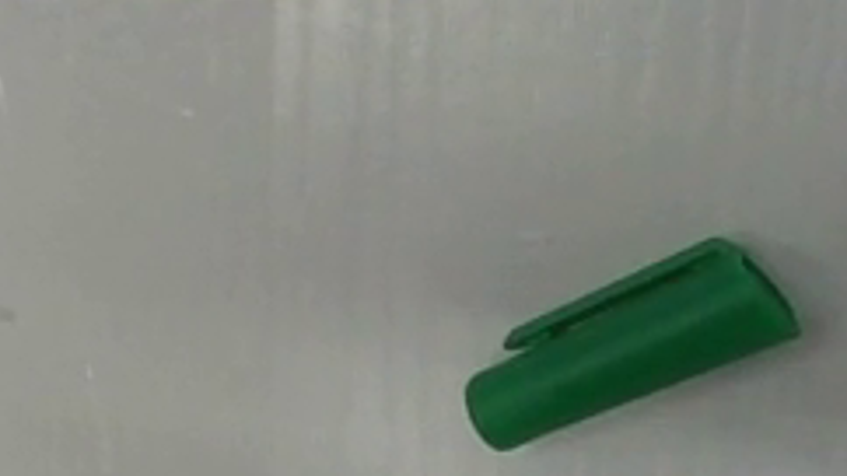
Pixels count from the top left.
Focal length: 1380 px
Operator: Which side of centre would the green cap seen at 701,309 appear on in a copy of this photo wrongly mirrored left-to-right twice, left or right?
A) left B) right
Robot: B)
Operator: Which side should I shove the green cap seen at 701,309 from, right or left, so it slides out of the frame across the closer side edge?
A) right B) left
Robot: B)
